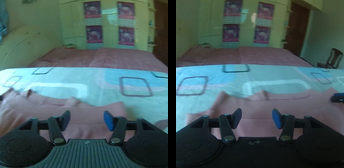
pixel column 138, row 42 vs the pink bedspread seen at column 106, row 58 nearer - the pink bedspread seen at column 106, row 58
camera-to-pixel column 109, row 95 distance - 0.26m
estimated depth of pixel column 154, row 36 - 1.91m
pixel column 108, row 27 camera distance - 1.87m
